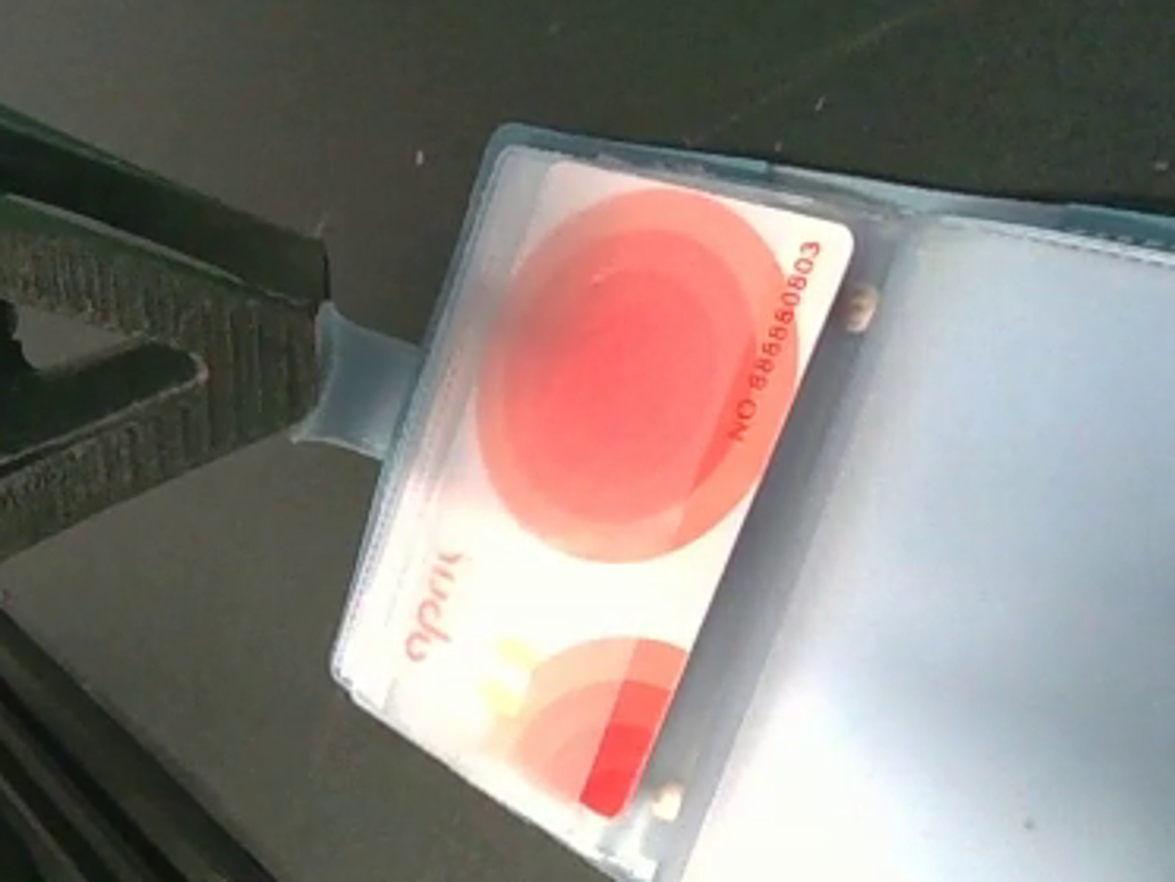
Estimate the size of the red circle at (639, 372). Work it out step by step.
True span ≈ 5.3 cm
Edge pixels: (576, 552), (703, 196)
Span in the image = sqrt((703 - 576)^2 + (552 - 196)^2) = 378 px
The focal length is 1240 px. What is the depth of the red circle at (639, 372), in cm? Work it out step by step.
Depth = focal length * true span / span in the image = 1240 * 5.3 / 378 = 17.4 cm
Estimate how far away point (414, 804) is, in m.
0.216
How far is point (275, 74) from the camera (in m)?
0.268
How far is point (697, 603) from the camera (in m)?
0.166
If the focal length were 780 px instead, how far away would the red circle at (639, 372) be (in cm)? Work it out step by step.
Depth = focal length * true span / span in the image = 780 * 5.3 / 378 = 10.9 cm
